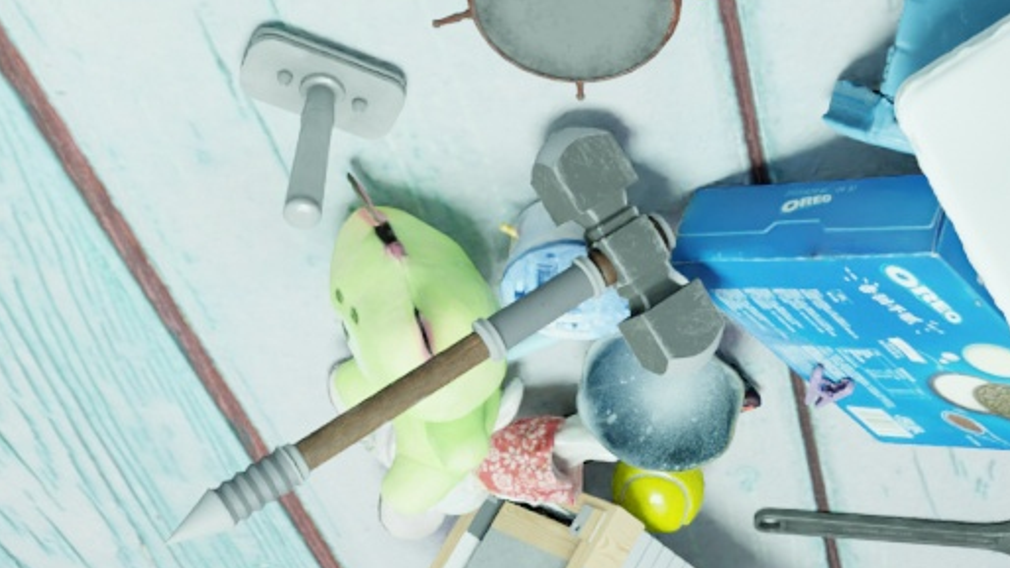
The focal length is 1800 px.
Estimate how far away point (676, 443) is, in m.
1.22
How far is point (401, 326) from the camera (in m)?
1.04
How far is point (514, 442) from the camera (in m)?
1.17
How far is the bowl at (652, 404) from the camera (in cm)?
116.4
